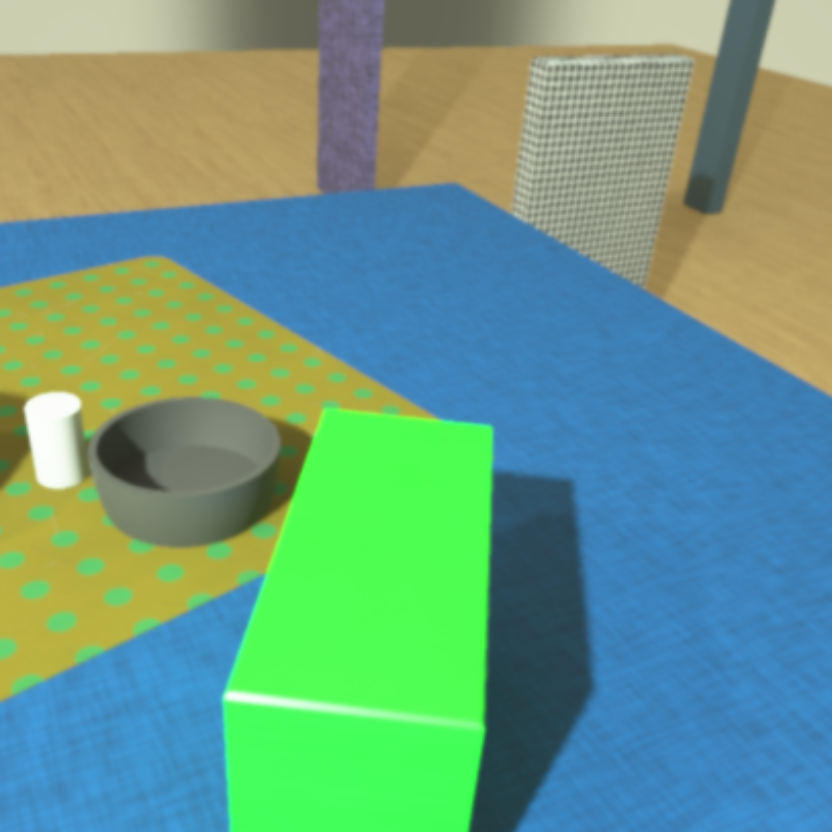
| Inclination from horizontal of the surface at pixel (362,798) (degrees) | 90 |
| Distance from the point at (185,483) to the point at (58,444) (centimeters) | 4.6 |
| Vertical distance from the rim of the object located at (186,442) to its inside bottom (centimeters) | 1.9 |
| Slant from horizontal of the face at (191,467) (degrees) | 0 |
